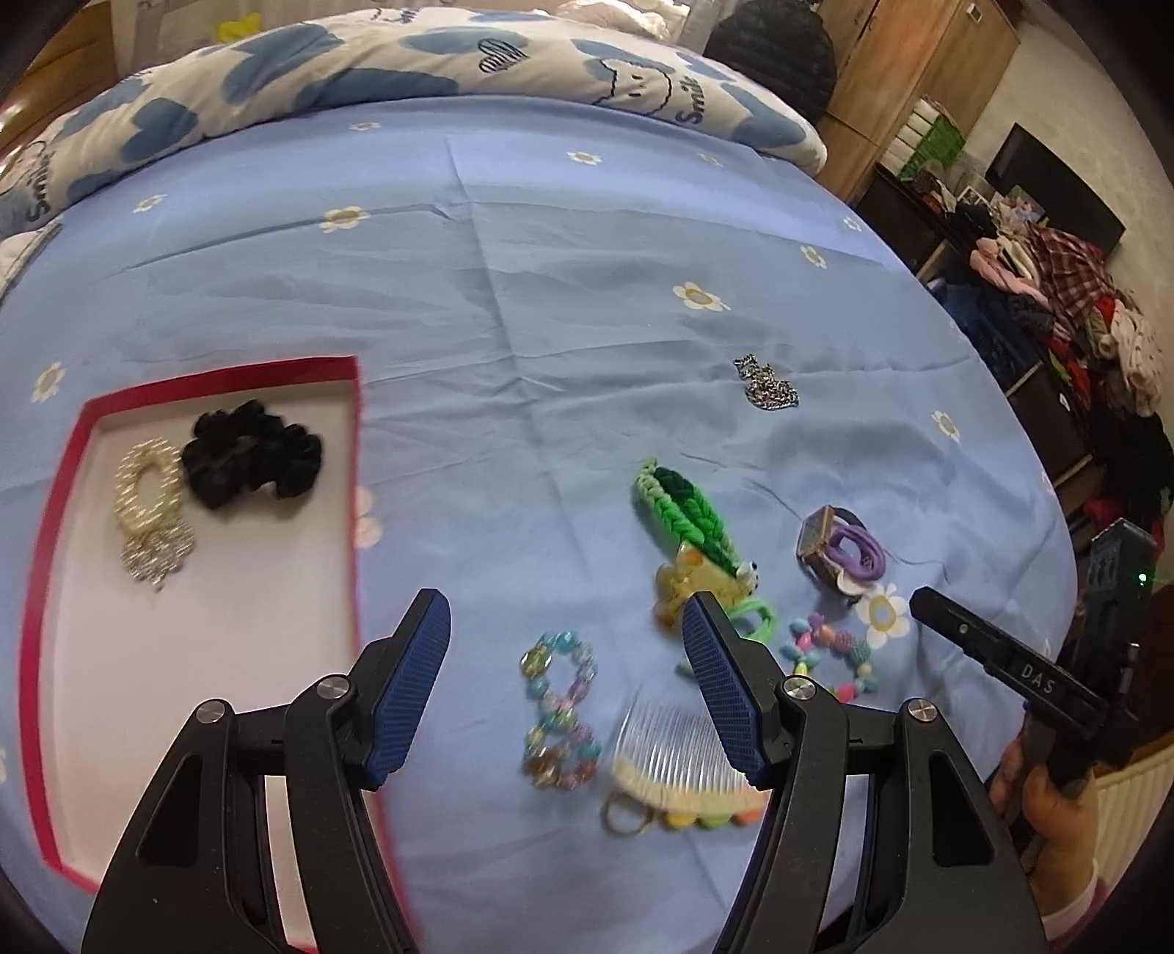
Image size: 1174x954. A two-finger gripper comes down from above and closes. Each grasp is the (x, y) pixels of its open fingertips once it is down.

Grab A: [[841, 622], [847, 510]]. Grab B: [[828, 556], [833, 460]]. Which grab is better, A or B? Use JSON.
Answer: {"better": "A", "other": "finger_hits_object"}

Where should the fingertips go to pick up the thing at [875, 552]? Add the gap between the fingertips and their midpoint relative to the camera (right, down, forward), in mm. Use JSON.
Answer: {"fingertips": [[804, 501], [864, 608]], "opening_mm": 81, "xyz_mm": [170, 45, 247]}

